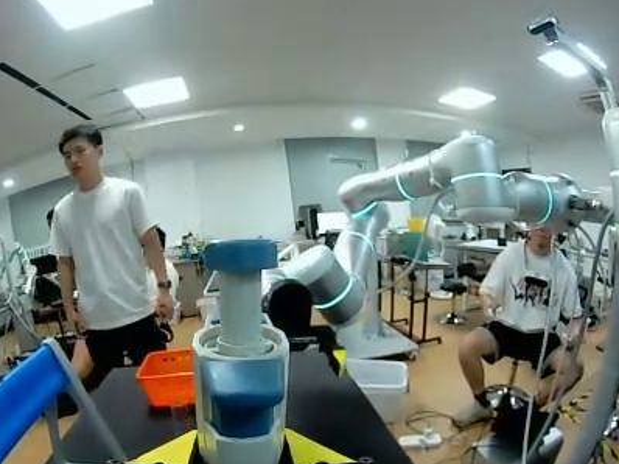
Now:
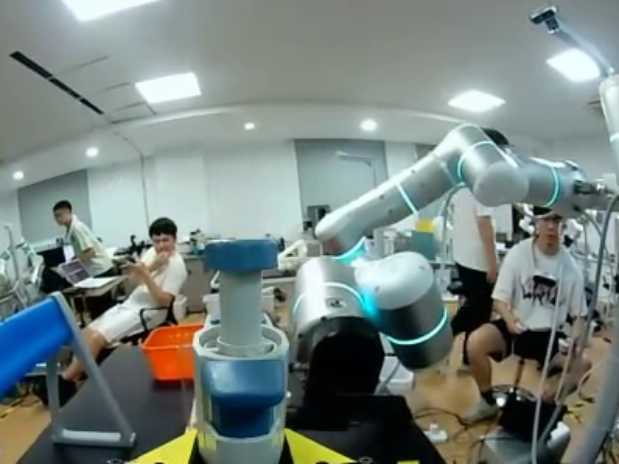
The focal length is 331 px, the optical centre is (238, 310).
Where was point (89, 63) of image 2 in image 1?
[75, 70]
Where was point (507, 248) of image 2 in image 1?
[499, 246]
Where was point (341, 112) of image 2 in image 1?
[331, 112]
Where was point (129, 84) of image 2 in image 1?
[117, 91]
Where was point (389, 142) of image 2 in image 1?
[380, 139]
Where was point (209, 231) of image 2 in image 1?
[201, 234]
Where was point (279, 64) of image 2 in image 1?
[267, 66]
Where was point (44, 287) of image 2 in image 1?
[37, 295]
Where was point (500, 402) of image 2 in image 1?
[494, 403]
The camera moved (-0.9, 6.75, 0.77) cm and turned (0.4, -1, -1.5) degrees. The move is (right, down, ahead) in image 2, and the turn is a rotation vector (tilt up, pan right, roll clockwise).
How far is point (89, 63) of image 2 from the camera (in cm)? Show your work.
Same point in image 1: (75, 70)
Lens distortion: too large to triangulate
Depth by eye ≈ 191.8 cm
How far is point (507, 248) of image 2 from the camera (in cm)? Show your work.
Same point in image 1: (499, 246)
Lens distortion: too large to triangulate
Depth by eye ≈ 246.7 cm
